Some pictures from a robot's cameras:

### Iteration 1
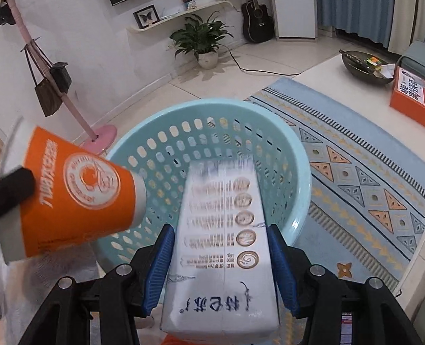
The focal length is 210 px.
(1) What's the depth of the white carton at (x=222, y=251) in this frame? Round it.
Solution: Around 10 cm

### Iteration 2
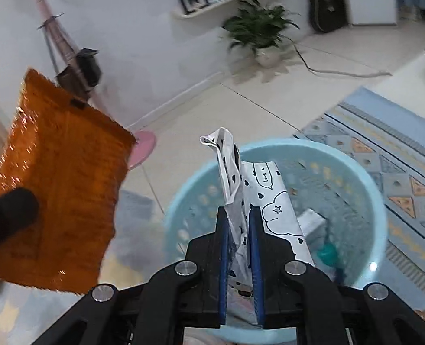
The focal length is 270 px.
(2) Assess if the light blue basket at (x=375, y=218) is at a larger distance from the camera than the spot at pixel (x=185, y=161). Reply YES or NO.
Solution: NO
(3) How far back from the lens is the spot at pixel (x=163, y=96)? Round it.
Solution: Around 185 cm
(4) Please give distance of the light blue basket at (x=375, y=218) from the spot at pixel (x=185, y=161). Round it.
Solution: Around 128 cm
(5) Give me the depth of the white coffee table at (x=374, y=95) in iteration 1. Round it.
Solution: Around 57 cm

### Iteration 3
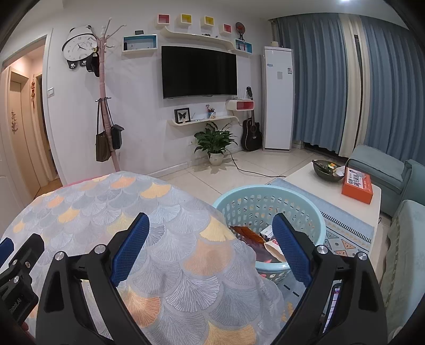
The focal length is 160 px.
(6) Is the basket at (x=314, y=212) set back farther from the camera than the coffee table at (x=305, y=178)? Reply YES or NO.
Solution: NO
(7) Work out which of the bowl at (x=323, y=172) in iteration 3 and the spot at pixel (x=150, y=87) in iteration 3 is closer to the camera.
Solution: The bowl at (x=323, y=172) in iteration 3
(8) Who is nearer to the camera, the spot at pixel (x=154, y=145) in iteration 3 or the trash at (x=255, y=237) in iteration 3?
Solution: The trash at (x=255, y=237) in iteration 3
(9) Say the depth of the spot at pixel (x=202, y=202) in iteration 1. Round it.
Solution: Around 13 cm
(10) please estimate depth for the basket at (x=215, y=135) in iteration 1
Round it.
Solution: Around 33 cm
